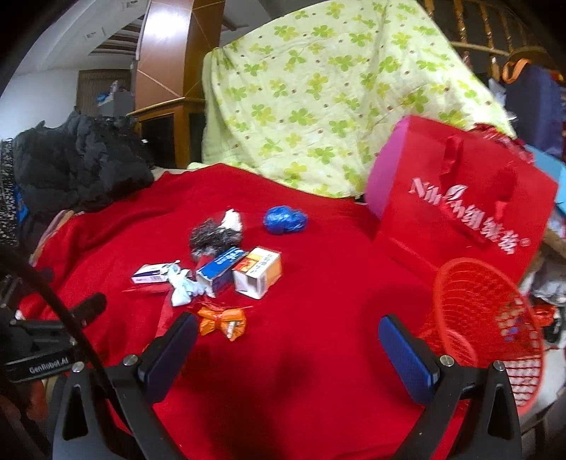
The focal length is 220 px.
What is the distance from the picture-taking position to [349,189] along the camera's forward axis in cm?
90.6

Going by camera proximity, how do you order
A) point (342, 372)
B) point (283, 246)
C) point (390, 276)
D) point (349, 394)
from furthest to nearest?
point (283, 246)
point (390, 276)
point (342, 372)
point (349, 394)

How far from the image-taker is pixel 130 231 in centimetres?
52.2

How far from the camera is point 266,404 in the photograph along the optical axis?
0.693ft

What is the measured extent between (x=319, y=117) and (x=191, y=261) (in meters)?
0.893

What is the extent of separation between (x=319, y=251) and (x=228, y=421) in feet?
1.223

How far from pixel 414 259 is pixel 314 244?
232 mm

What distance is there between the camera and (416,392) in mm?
62

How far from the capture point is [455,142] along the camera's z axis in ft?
0.860

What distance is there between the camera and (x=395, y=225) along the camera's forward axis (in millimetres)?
443

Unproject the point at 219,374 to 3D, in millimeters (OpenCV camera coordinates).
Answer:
(-87, 161, 240)

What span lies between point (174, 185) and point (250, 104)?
0.590 meters

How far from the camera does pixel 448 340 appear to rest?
14.5 cm

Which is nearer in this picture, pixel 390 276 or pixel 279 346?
pixel 279 346

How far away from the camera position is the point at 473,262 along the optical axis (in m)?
0.228

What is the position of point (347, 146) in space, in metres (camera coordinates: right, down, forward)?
(0.291, -0.490, 0.923)

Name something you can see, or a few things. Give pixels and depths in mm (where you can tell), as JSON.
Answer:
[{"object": "red mesh basket", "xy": [488, 326]}, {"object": "red gift bag", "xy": [467, 205], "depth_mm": 292}]

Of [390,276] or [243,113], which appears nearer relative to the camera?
[390,276]
